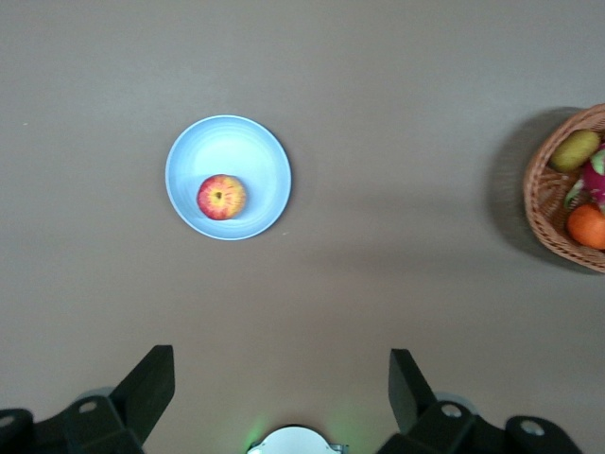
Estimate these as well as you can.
1. What's the distance to pixel (x=344, y=357) from the camera position?
68.6 cm.
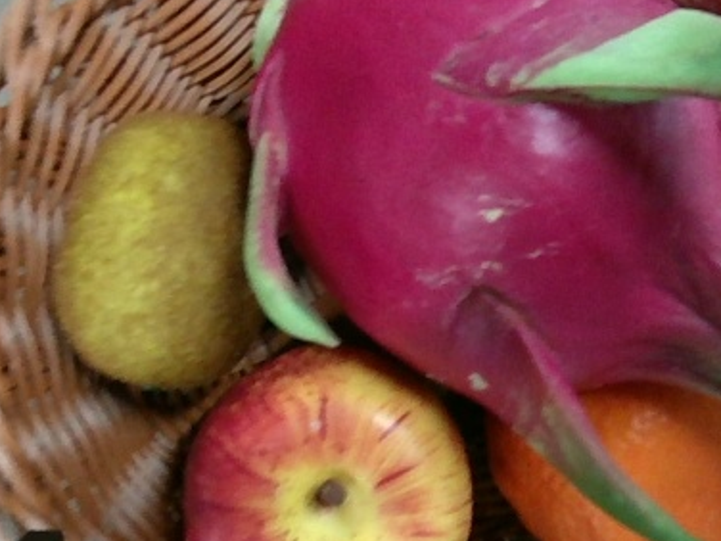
2. What's the distance to pixel (x=87, y=409) from the camera position?
18.2 cm.
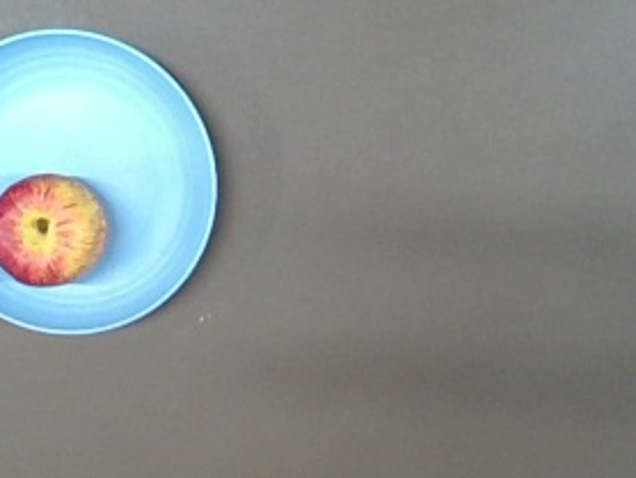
3. What's the distance to pixel (x=46, y=142) from the camera position?
58.7 cm.
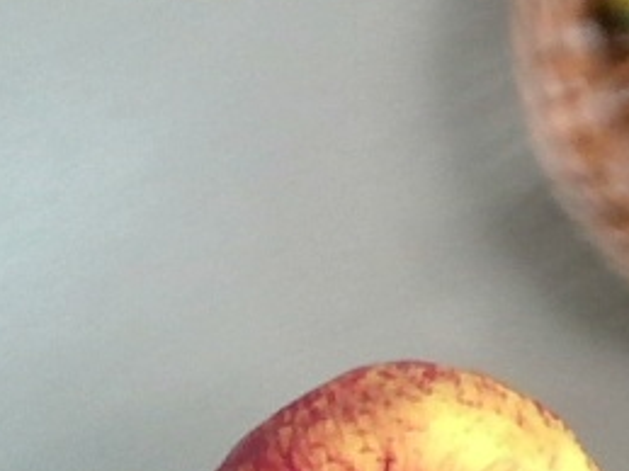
4. What's the distance to pixel (x=299, y=42) from the camera position?
35.5 cm.
